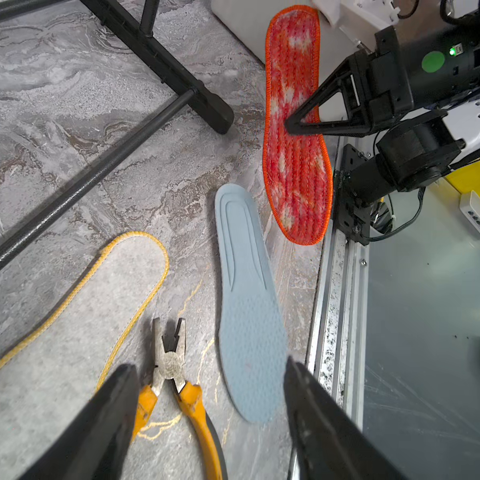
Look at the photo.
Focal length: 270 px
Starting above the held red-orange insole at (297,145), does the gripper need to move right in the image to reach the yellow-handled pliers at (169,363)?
no
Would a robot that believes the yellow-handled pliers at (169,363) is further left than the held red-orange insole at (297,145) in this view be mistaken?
no
